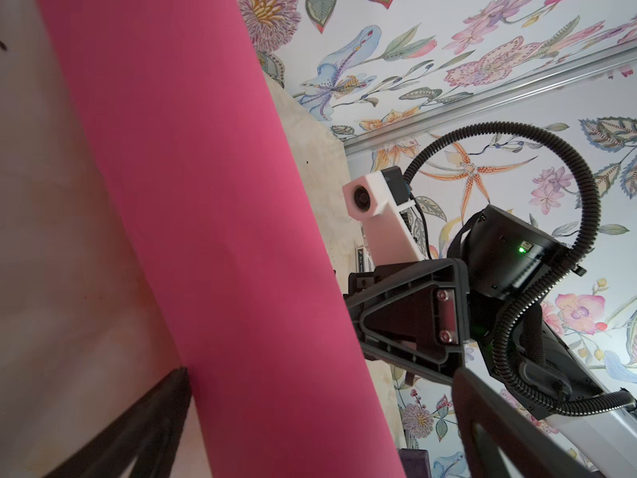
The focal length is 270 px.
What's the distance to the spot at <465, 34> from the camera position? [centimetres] 34.3 centimetres or so.
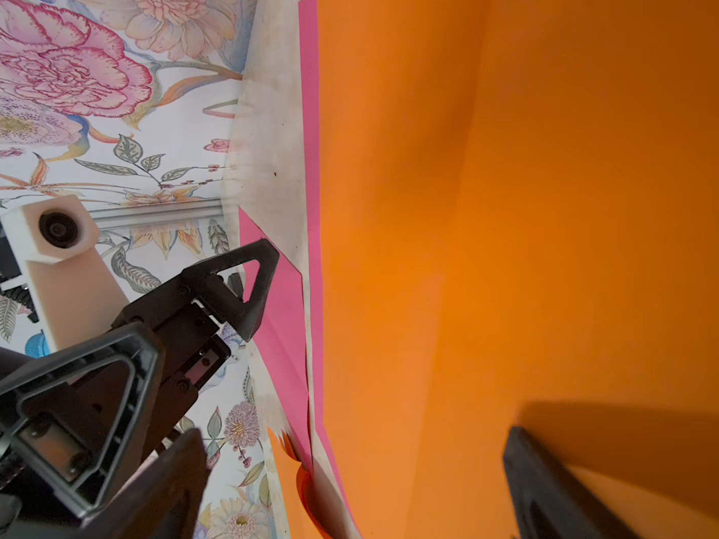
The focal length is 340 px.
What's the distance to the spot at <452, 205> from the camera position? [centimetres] 10.3 centimetres or so.
